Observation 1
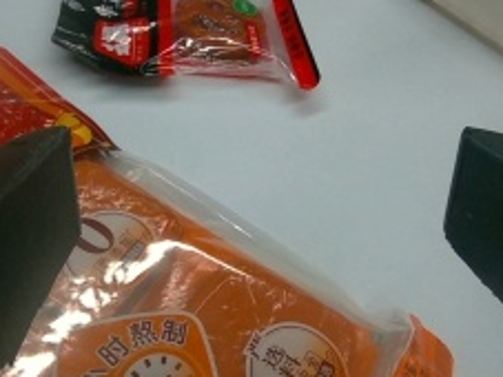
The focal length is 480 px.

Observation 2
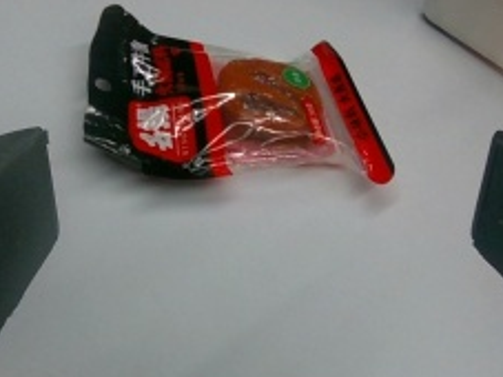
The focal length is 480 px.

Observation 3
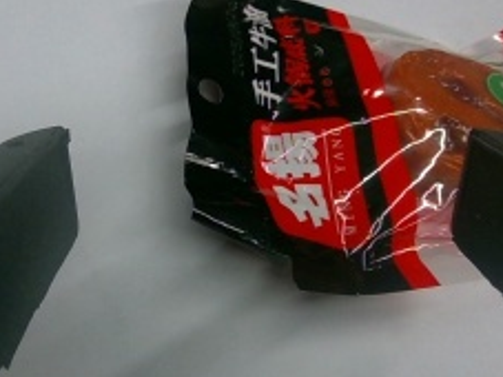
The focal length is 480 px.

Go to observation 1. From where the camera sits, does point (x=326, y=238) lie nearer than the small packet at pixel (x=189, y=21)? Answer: yes
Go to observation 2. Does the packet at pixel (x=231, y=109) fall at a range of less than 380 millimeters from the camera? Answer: yes
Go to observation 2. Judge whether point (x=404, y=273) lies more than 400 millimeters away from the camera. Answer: no
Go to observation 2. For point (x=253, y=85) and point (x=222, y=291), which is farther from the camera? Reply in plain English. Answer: In terms of distance to the camera, between point (x=253, y=85) and point (x=222, y=291) the larger belongs to point (x=253, y=85).
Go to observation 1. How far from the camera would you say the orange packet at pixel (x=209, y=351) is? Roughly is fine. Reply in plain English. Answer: The orange packet at pixel (x=209, y=351) has a depth from the camera of 161 millimeters.
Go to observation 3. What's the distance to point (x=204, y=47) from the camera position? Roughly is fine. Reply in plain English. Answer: Looking through the camera, point (x=204, y=47) is about 144 millimeters away.
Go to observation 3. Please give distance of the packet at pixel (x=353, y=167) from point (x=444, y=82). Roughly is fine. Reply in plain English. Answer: The direct distance between the packet at pixel (x=353, y=167) and point (x=444, y=82) works out to 51 millimeters.
